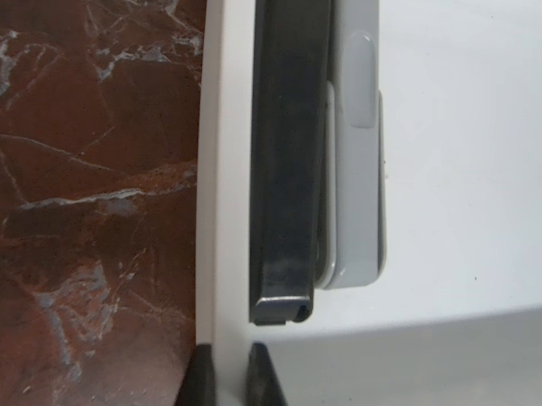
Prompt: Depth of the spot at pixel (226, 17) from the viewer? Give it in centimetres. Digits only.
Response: 8.5

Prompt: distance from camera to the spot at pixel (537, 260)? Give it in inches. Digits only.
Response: 9.3

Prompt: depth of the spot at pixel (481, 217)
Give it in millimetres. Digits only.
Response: 216

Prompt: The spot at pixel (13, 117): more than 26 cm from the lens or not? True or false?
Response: false

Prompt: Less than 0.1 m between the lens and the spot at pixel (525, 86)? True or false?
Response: false

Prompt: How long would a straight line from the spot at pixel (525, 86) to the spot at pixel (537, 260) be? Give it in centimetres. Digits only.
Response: 9.2

